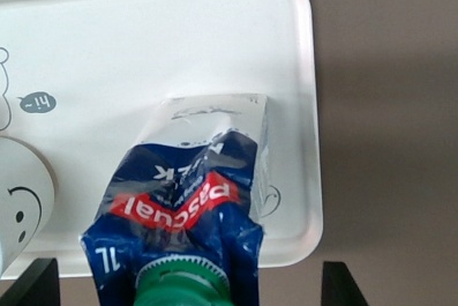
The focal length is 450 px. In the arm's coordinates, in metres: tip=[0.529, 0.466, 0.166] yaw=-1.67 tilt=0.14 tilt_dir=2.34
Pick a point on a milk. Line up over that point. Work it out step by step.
Milk: at (182, 225)
Spot straight below the gripper: (195, 272)
Error right in the image ≈ -0.004 m
Error up in the image ≈ 0.020 m
Image right, in the arm's axes = (cos(yaw), sin(yaw)) = (cos(-1.67), sin(-1.67)) = (-0.099, -0.995)
Image up, in the arm's axes = (-sin(yaw), cos(yaw)) = (0.995, -0.099)
Move = error right × image right + error up × image up = -0.004 × (-0.099, -0.995) + 0.020 × (0.995, -0.099) = (0.020, 0.002) m
Goal = tip + move = (0.529, 0.466) + (0.020, 0.002) = (0.549, 0.468) m
Distance to move = √(0.020² + 0.002²) = 0.02010 m
Lined up to begin with (within 0.02 m)? 0.02010 ≥ 0.02, so no
